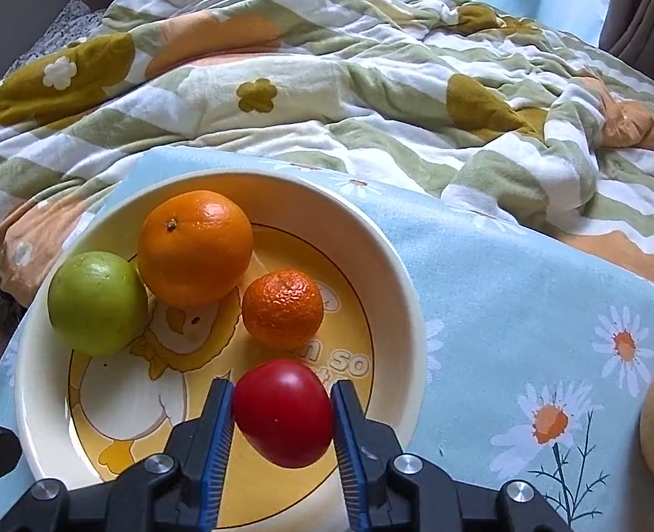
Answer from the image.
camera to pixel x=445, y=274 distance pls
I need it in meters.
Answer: The depth is 0.200 meters.
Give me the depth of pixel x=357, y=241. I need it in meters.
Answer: Its depth is about 0.179 meters.
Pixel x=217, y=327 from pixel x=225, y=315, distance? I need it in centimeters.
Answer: Close to 0.8 centimeters.
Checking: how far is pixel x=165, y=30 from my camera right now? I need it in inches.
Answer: About 22.8 inches.
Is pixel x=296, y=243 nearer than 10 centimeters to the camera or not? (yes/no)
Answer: no
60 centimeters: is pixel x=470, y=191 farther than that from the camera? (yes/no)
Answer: no
